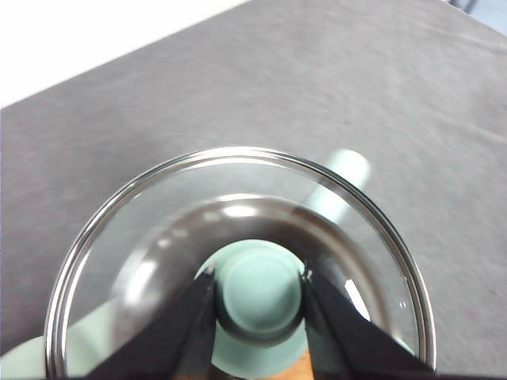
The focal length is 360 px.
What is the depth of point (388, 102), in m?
0.501
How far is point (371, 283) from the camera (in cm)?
17.5
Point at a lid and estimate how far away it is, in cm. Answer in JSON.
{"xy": [250, 213], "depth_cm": 18.9}
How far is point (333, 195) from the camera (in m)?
0.188
